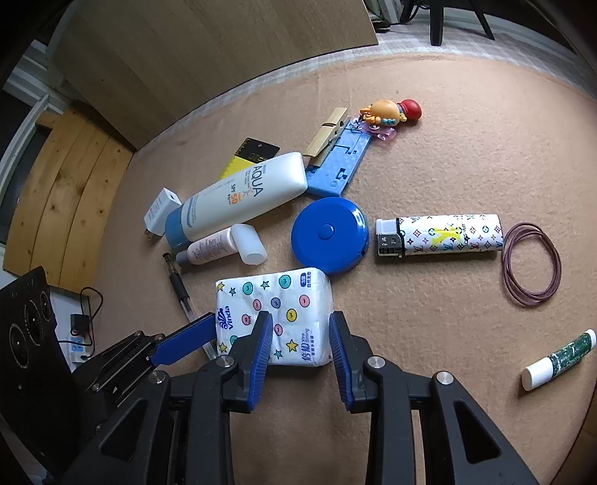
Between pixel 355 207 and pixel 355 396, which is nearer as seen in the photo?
pixel 355 396

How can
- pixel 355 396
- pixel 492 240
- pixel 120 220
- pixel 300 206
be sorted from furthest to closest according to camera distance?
pixel 120 220
pixel 300 206
pixel 492 240
pixel 355 396

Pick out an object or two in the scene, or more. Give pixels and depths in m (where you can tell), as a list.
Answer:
- small toy [392,110]: 0.139 m
- small pink bottle [213,250]: 0.173 m
- white Vinda tissue pack [276,299]: 0.126 m
- rubber band [530,269]
- lip balm [556,360]
- sunscreen tube [239,194]: 0.161 m

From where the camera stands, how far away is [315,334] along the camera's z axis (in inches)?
4.50

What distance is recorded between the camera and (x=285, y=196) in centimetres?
15.4

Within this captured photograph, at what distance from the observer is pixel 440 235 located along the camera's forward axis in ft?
0.37

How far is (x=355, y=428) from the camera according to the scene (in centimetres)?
11.2

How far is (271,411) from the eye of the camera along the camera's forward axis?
0.14 metres

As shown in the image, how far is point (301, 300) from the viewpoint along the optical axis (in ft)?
0.39

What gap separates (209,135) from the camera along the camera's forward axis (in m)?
0.26

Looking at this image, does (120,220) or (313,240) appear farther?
(120,220)

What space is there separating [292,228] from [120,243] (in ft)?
1.14

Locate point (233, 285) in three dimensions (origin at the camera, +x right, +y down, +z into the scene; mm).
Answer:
(-42, 17, 141)

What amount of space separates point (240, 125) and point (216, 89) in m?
0.15

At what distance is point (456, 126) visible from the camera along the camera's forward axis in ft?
0.42

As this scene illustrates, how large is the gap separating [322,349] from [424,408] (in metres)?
0.06

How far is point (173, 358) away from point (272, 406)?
0.08 metres

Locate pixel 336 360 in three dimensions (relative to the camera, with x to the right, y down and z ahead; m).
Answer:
(0.016, 0.044, 0.091)
